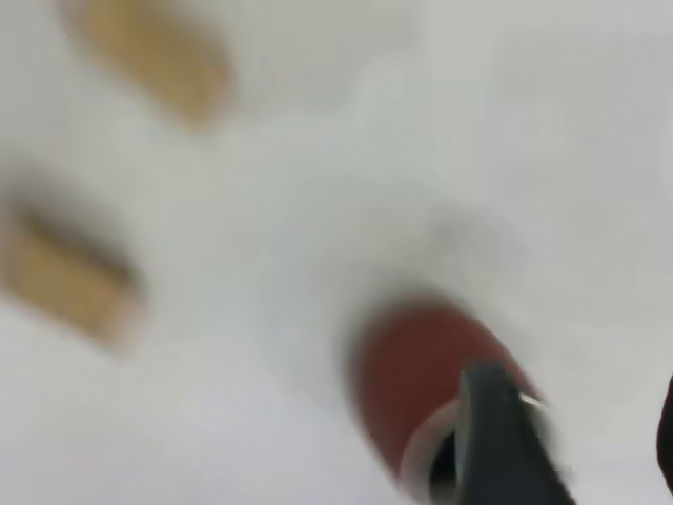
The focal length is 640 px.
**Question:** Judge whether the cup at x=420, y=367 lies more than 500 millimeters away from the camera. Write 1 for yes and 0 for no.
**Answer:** 0

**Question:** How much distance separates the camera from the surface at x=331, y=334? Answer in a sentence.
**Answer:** As far as I can tell, the surface at x=331, y=334 is 378 millimeters from the camera.

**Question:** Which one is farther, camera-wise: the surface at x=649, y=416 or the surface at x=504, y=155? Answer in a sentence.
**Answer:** Of the surface at x=649, y=416 and the surface at x=504, y=155, the one sitting further away is the surface at x=649, y=416.

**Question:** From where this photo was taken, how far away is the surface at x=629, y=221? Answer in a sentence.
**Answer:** The depth of the surface at x=629, y=221 is 401 millimeters.

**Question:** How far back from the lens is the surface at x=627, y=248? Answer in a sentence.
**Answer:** The image puts the surface at x=627, y=248 at a depth of 409 millimeters.

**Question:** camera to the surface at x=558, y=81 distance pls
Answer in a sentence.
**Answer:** As far as I can tell, the surface at x=558, y=81 is 348 millimeters from the camera.

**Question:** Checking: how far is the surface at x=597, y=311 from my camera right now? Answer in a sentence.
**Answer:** The image puts the surface at x=597, y=311 at a depth of 425 millimeters.

